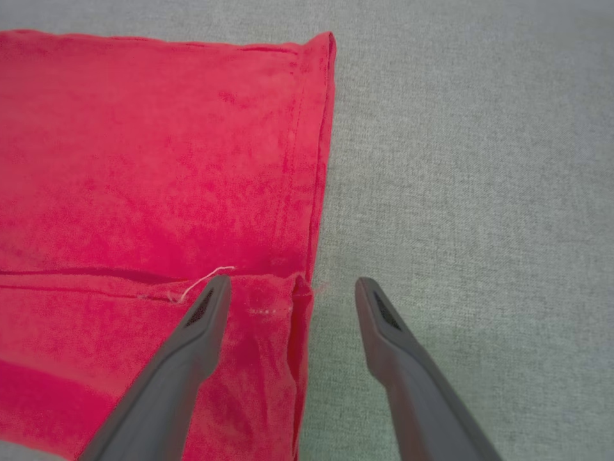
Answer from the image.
| the spot at pixel column 466, row 279 depth (from camera) | 16 cm. |
| the spot at pixel column 323, row 421/the spot at pixel column 588, row 200 closer to camera | The spot at pixel column 323, row 421. |
| the spot at pixel column 48, row 153 distance to camera | 16 cm. |
| the spot at pixel column 83, row 236 distance from lens | 15 cm. |
| distance between the spot at pixel column 323, row 421 and the spot at pixel column 48, row 153 | 20 cm. |
| line length the spot at pixel column 588, row 200 to the spot at pixel column 466, row 279 | 9 cm. |
| the spot at pixel column 432, row 176 → the spot at pixel column 261, row 188 length | 9 cm. |
